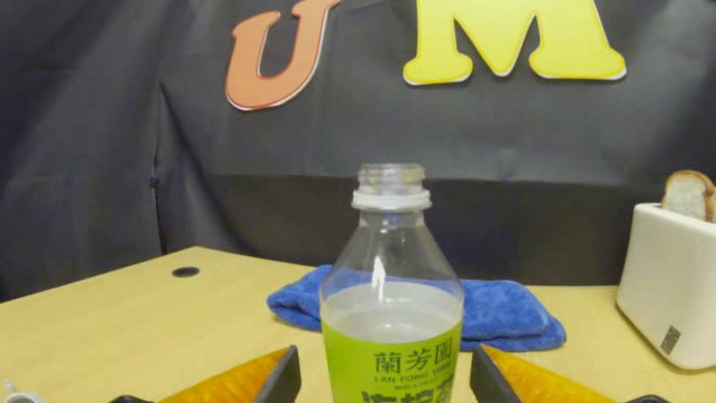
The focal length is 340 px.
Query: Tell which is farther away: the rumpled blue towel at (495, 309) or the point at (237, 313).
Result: Of the rumpled blue towel at (495, 309) and the point at (237, 313), the one sitting further away is the point at (237, 313).
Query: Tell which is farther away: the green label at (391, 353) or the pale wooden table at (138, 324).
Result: Of the green label at (391, 353) and the pale wooden table at (138, 324), the one sitting further away is the pale wooden table.
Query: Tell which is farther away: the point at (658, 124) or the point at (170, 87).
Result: Of the point at (658, 124) and the point at (170, 87), the one sitting further away is the point at (170, 87).
